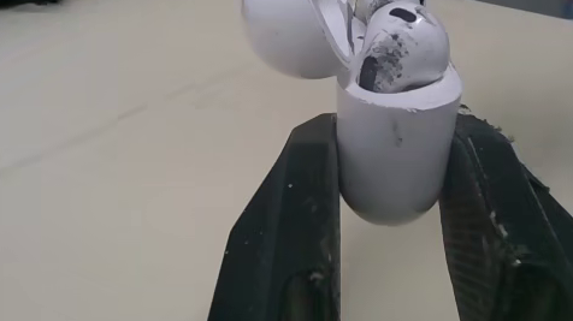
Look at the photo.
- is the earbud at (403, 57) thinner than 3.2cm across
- yes
